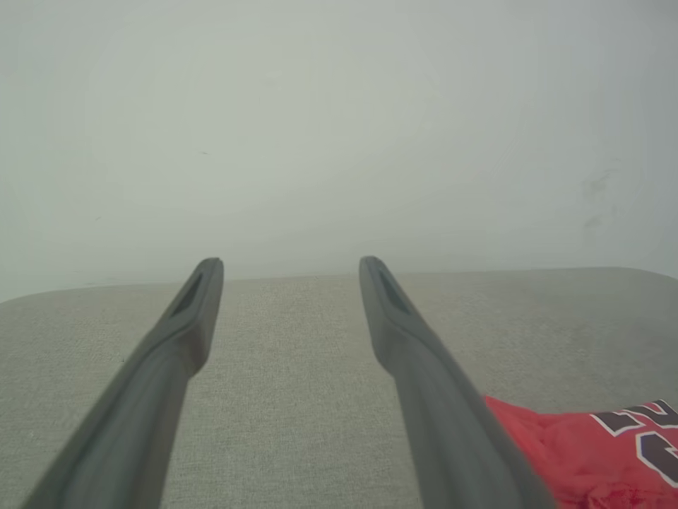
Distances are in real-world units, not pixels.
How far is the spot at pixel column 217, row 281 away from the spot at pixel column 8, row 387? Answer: about 34.3 cm
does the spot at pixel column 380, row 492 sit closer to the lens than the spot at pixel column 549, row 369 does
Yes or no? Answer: yes
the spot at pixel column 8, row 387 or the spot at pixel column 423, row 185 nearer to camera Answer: the spot at pixel column 8, row 387
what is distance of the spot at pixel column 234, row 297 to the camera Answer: about 44.5 cm
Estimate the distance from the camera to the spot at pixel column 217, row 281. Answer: about 9.4 cm
